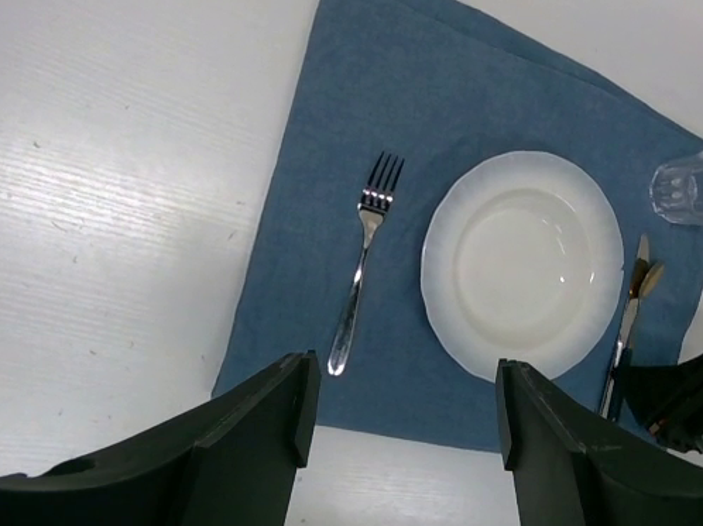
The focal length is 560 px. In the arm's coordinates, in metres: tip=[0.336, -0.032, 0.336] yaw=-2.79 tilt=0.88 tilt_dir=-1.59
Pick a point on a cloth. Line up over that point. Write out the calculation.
Cloth: at (412, 75)
Where the gripper would land: (259, 297)
Offset right in the image ≈ 0.126 m
Offset up in the image ≈ 0.186 m
Image right, in the arm's axes = (cos(yaw), sin(yaw)) = (cos(-2.79), sin(-2.79)) = (-0.939, -0.344)
Image up, in the arm's axes = (-sin(yaw), cos(yaw)) = (0.344, -0.939)
Move = offset right * image right + offset up * image up = 0.126 * (-0.939, -0.344) + 0.186 * (0.344, -0.939) = (-0.054, -0.218) m
Target = tip + move = (0.336, -0.032) + (-0.054, -0.218) = (0.282, -0.250) m
Distance to move = sqrt((-0.054)^2 + (-0.218)^2) = 0.225 m
Already lined up (within 0.02 m)? 0.225 >= 0.02, so no
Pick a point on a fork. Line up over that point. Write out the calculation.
Fork: at (377, 196)
Where the gripper would land: (259, 297)
Offset right in the image ≈ 0.097 m
Offset up in the image ≈ 0.084 m
Image right, in the arm's axes = (cos(yaw), sin(yaw)) = (cos(-2.79), sin(-2.79)) = (-0.939, -0.344)
Image up, in the arm's axes = (-sin(yaw), cos(yaw)) = (0.344, -0.939)
Move = offset right * image right + offset up * image up = 0.097 * (-0.939, -0.344) + 0.084 * (0.344, -0.939) = (-0.062, -0.112) m
Target = tip + move = (0.336, -0.032) + (-0.062, -0.112) = (0.274, -0.144) m
Distance to move = sqrt((-0.062)^2 + (-0.112)^2) = 0.128 m
Already lined up (within 0.02 m)? 0.128 >= 0.02, so no
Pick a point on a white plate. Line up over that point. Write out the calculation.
White plate: at (521, 265)
Where the gripper would land: (259, 297)
Offset right in the image ≈ 0.238 m
Offset up in the image ≈ 0.027 m
Image right, in the arm's axes = (cos(yaw), sin(yaw)) = (cos(-2.79), sin(-2.79)) = (-0.939, -0.344)
Image up, in the arm's axes = (-sin(yaw), cos(yaw)) = (0.344, -0.939)
Move = offset right * image right + offset up * image up = 0.238 * (-0.939, -0.344) + 0.027 * (0.344, -0.939) = (-0.214, -0.107) m
Target = tip + move = (0.336, -0.032) + (-0.214, -0.107) = (0.122, -0.139) m
Distance to move = sqrt((-0.214)^2 + (-0.107)^2) = 0.239 m
Already lined up (within 0.02 m)? 0.239 >= 0.02, so no
